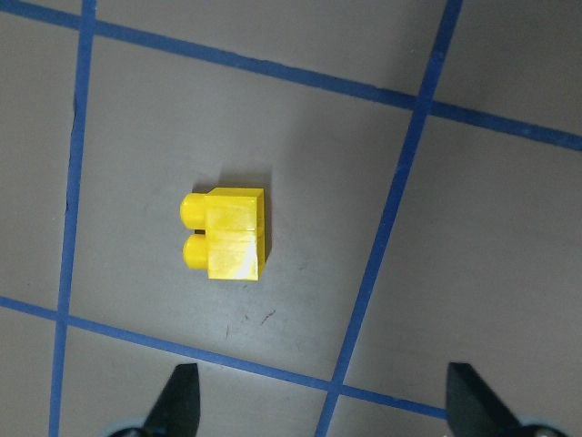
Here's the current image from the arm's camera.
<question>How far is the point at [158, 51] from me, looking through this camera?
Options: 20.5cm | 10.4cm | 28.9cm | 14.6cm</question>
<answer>28.9cm</answer>
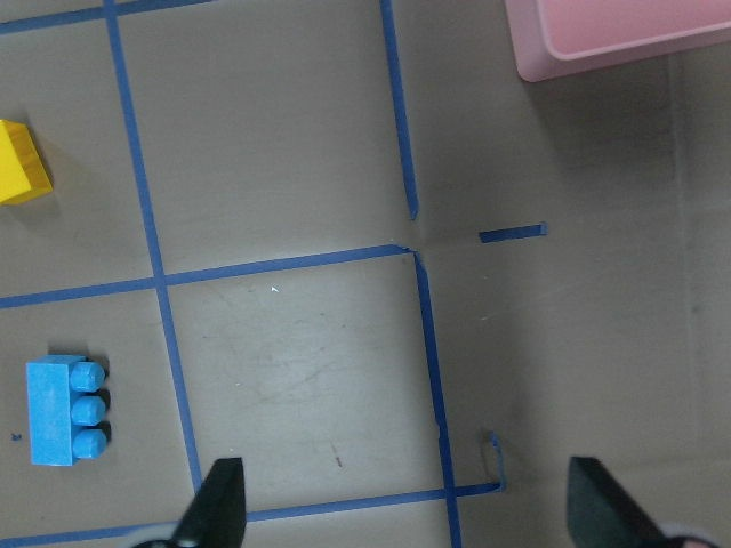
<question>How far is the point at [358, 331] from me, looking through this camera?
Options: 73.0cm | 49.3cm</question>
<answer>49.3cm</answer>
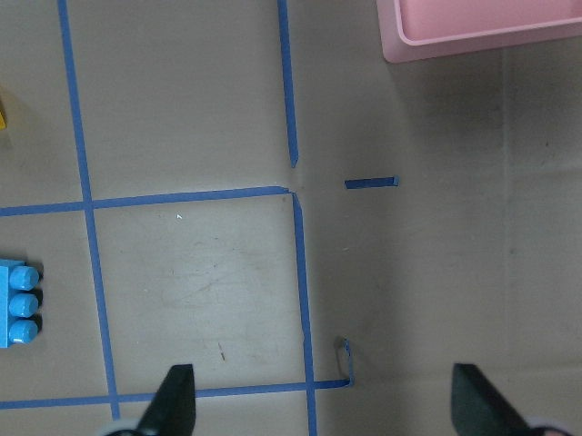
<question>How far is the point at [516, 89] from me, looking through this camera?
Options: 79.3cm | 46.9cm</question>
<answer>46.9cm</answer>
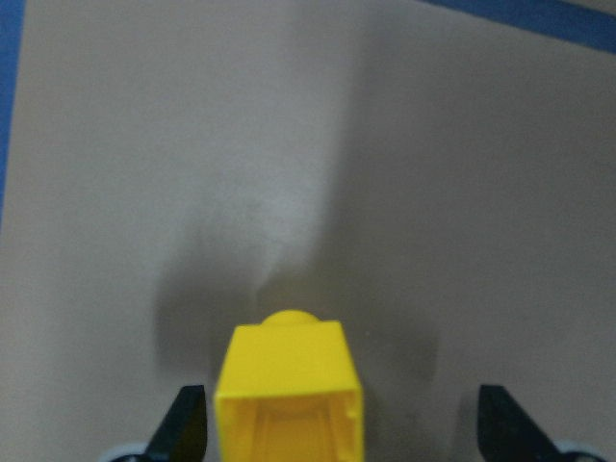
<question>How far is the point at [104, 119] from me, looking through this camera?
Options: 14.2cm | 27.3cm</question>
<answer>14.2cm</answer>
